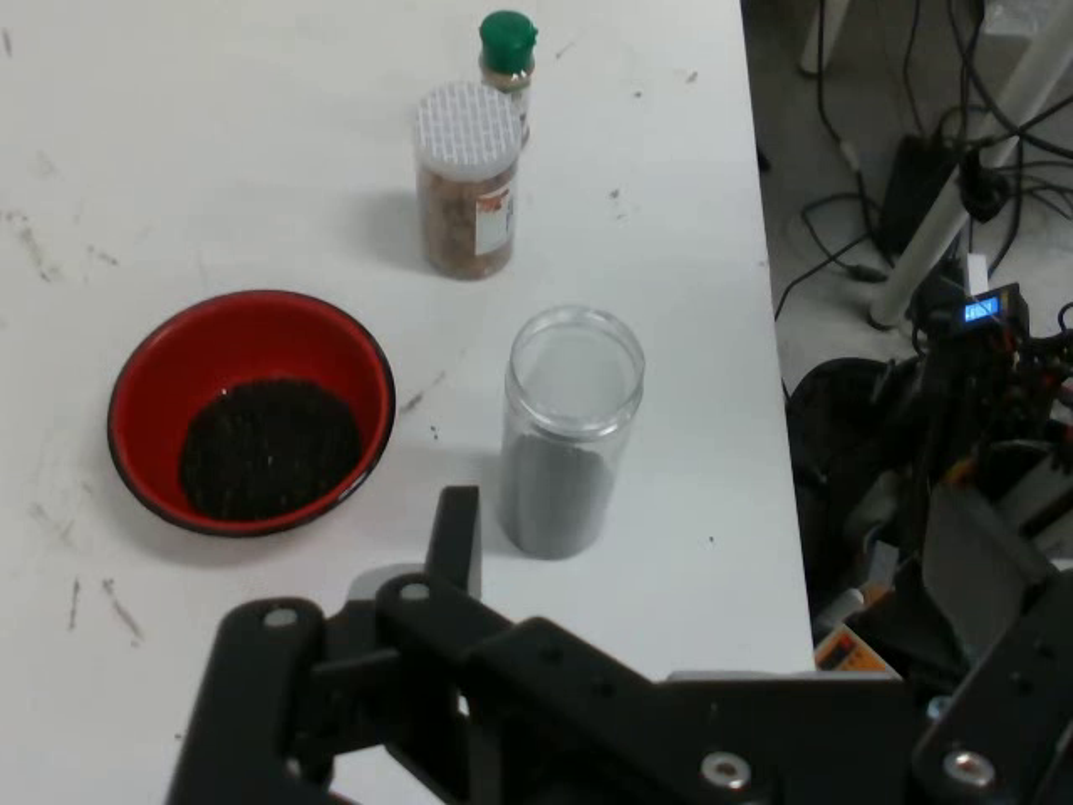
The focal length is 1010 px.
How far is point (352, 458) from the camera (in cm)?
59.8
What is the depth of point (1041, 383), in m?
0.881
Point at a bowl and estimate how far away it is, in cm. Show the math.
Location: (253, 327)
Opposite edges: (109, 413), (394, 413)
Apparent size = 394 - 109 = 285 px
Real size ≈ 15.7 cm
Depth = focal length * real size / apparent size = 1010 * 15.7 / 285 = 55.6 cm
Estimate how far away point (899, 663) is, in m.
0.938
